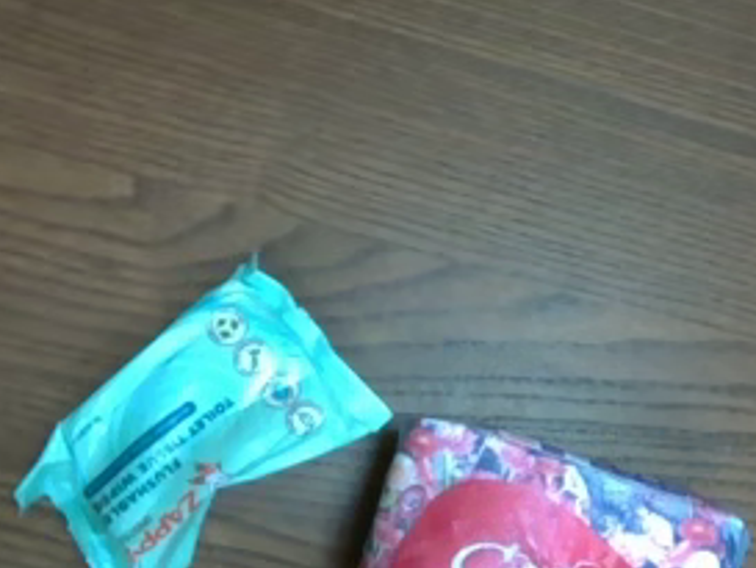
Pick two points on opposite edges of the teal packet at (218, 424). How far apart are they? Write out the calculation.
True span ≈ 12.1 cm
Opposite edges: (79, 544), (323, 335)
Span in the image = √((323 - 79)² + (544 - 335)²) = 321 px
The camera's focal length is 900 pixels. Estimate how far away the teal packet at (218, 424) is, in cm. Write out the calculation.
Distance from the camera = focal length · true span / span in the image = 900 · 12.1 / 321 = 33.9 cm
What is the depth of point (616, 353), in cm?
38.4
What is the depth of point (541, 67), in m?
0.390
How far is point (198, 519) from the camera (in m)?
0.339
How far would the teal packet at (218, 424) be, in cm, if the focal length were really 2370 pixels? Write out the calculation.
Distance from the camera = focal length · true span / span in the image = 2370 · 12.1 / 321 = 89.3 cm
